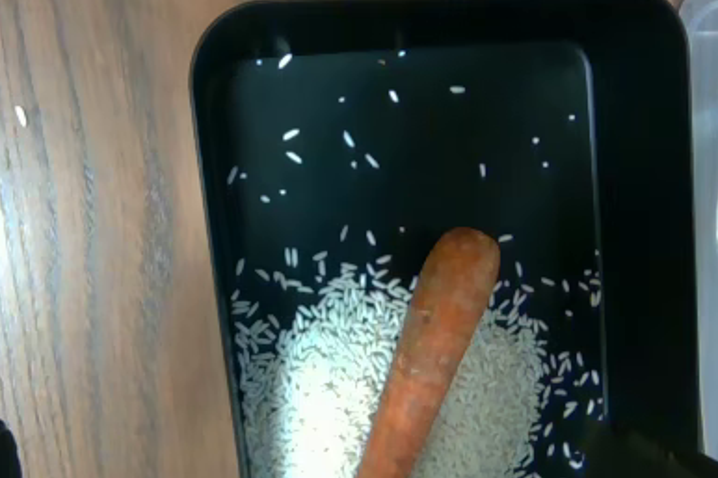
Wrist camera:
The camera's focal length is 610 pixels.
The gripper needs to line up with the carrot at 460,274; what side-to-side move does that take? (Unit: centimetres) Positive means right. 6.1
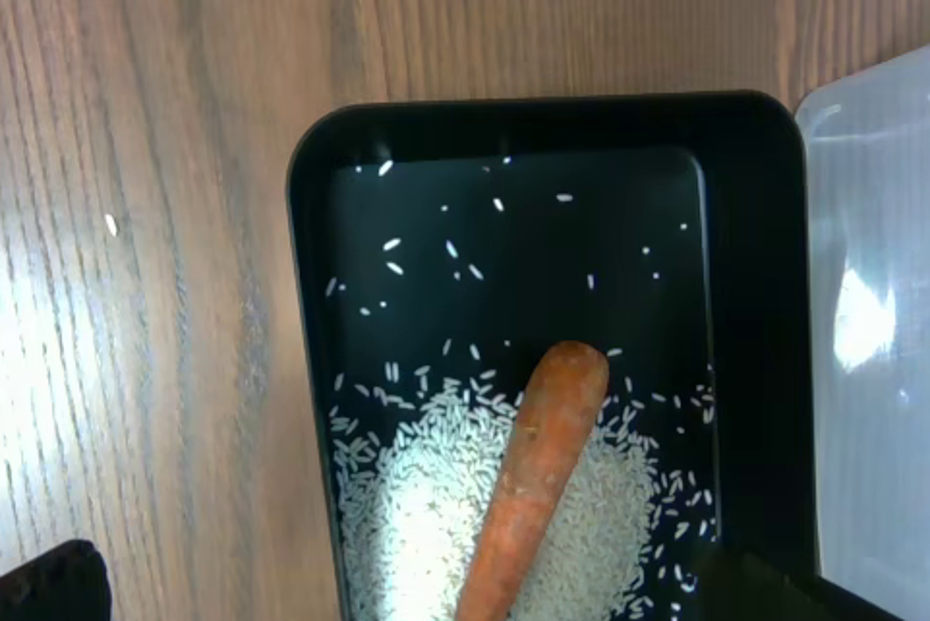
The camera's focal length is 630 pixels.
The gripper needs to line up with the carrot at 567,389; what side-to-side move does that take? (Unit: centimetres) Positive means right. 6.1
